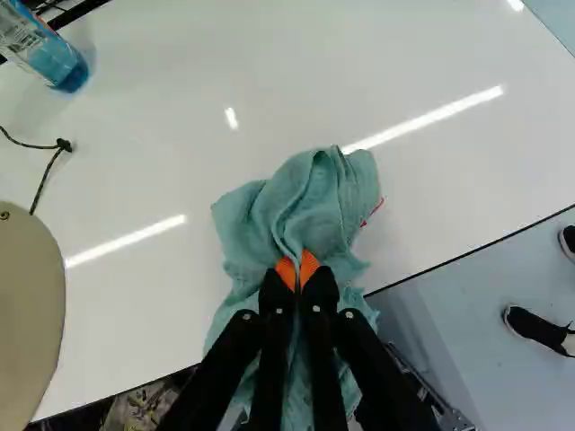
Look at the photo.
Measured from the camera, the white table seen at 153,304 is 9 inches away.
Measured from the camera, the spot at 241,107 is 11 inches away.
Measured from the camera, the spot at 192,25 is 12 inches away.
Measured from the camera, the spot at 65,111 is 12 inches away.
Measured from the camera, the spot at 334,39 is 11 inches away.
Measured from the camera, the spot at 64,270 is 10 inches away.
